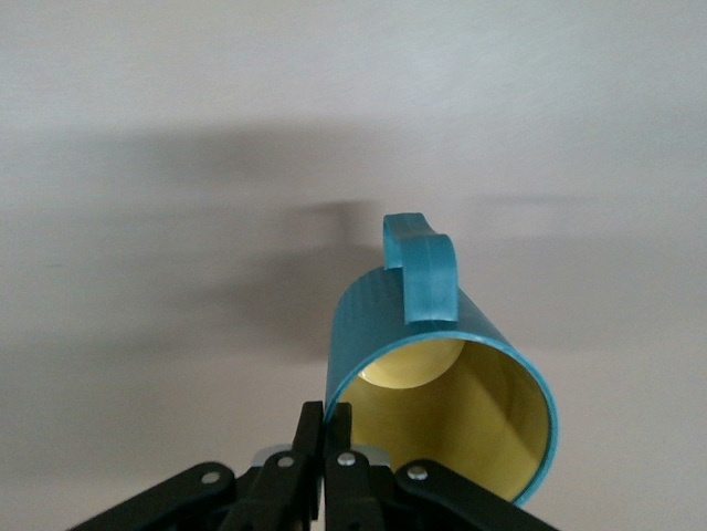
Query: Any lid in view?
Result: no
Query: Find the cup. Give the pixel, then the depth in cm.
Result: (442, 354), 22.2 centimetres
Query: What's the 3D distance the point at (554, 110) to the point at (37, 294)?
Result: 36.2 centimetres
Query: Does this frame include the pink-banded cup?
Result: no
